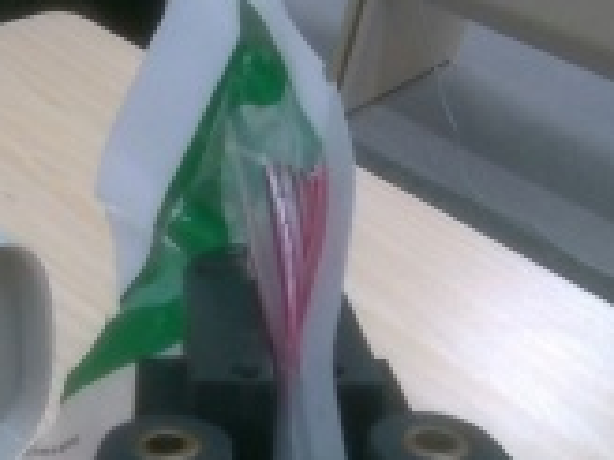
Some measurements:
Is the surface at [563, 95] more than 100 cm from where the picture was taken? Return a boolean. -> True
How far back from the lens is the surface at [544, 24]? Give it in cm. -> Close to 172.2 cm.
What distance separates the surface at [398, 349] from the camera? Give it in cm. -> Estimated at 43.3 cm.
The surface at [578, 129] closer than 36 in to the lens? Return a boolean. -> False
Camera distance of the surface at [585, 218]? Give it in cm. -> Roughly 192.7 cm.
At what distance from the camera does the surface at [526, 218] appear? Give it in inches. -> Approximately 73.7 in.
